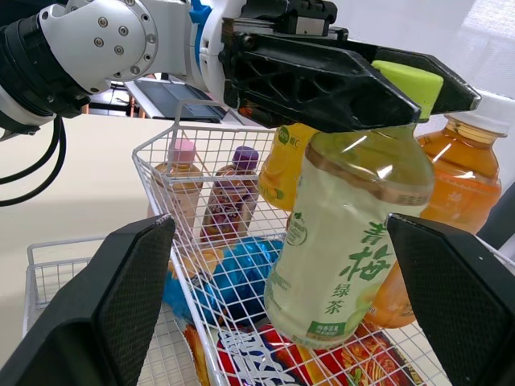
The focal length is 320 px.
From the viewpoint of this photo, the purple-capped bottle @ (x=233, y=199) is 387 mm away.
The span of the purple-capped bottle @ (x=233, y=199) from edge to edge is 58 mm.
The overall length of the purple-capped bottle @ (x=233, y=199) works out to 116 mm.
